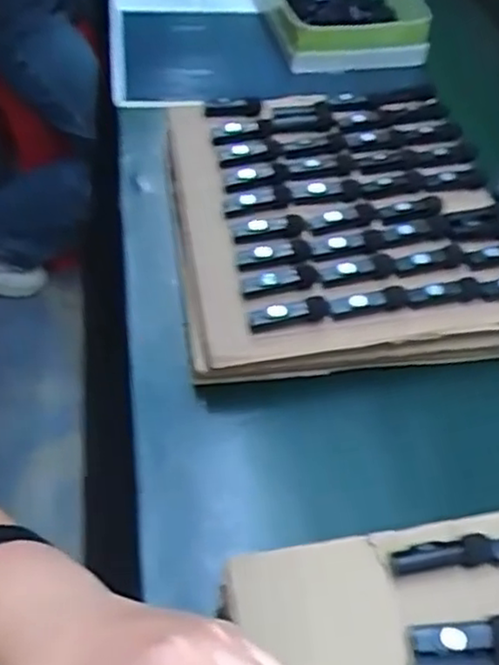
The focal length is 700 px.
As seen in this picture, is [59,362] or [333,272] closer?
[333,272]

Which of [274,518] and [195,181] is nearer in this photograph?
[274,518]

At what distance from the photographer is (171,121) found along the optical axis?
2.558 feet

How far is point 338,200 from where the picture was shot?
0.637 metres

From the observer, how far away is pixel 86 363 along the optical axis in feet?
4.589

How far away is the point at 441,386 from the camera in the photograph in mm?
598

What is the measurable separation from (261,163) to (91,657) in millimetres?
509

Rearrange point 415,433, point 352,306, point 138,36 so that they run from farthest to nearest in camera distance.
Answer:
1. point 138,36
2. point 415,433
3. point 352,306

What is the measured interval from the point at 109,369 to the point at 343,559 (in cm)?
101.8

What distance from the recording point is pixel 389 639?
1.298ft

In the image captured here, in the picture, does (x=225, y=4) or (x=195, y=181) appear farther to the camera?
(x=225, y=4)

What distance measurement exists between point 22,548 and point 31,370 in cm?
112.3

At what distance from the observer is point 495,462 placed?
0.617 m

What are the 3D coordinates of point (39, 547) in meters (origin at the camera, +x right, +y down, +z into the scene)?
(-0.099, 0.102, 0.340)

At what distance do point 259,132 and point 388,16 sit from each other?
32.6 cm

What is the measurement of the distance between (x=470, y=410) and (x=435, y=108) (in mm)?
337

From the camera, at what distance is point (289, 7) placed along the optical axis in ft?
2.967

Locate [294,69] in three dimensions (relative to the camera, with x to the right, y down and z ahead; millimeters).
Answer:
(57, -332, 867)

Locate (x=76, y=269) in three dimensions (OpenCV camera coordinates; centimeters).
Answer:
(-36.5, -13.5, 149.3)

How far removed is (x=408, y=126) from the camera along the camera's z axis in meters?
0.721

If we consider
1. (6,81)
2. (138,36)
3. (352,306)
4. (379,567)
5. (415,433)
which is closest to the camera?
(379,567)

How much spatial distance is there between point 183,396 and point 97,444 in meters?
0.812

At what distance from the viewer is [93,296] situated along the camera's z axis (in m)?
1.487
